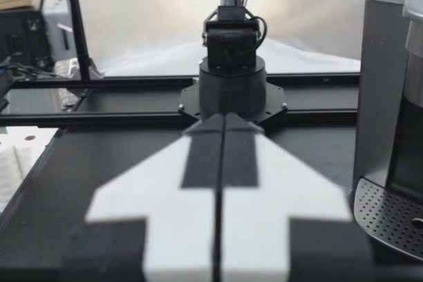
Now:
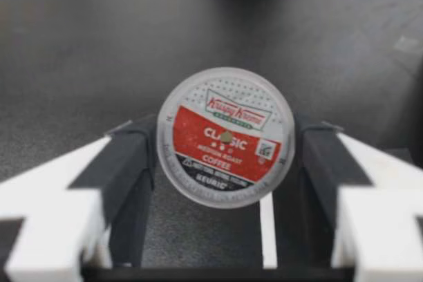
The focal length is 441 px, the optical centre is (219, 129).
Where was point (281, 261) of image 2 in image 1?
out of view
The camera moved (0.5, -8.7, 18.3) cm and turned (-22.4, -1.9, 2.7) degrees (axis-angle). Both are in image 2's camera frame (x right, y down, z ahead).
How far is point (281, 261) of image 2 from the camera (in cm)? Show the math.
Same point in image 1: out of view, so can't triangulate
Depth by eye ~ 30.3 cm
